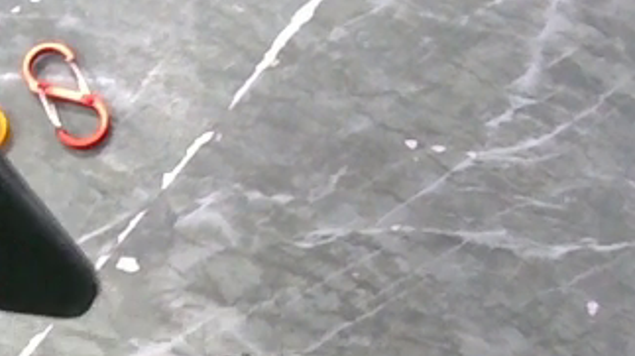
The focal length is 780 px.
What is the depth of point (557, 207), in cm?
29.8
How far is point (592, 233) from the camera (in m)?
0.295
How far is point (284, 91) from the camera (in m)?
0.316
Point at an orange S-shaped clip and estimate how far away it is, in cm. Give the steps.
Location: (50, 93)
Opposite edges: (44, 109), (88, 83)
Span in the image = √((88 - 44)² + (109 - 83)²) = 51 px
Physical span ≈ 2.1 cm
Depth = focal length · physical span / span in the image = 780 · 2.1 / 51 = 32.1 cm
